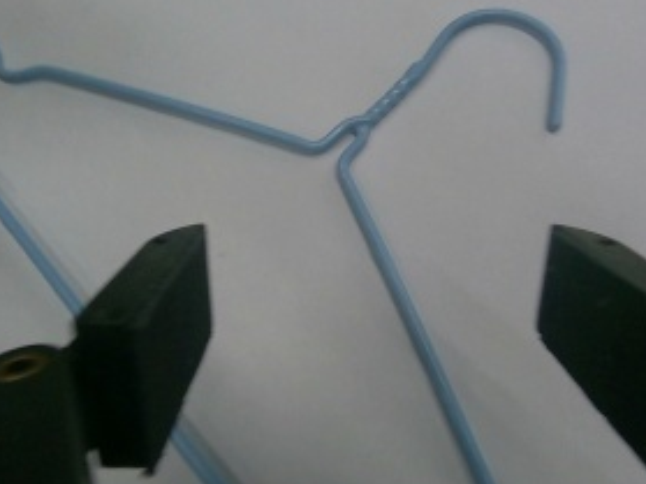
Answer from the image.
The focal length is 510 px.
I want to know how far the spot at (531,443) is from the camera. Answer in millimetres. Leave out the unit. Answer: 145
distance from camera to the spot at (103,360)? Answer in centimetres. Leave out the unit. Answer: 6.8
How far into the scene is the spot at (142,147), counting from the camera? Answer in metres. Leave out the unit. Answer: 0.198
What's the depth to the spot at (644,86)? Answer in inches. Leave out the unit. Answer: 7.2
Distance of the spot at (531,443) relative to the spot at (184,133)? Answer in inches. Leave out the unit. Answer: 6.4
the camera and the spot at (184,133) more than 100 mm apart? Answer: Yes
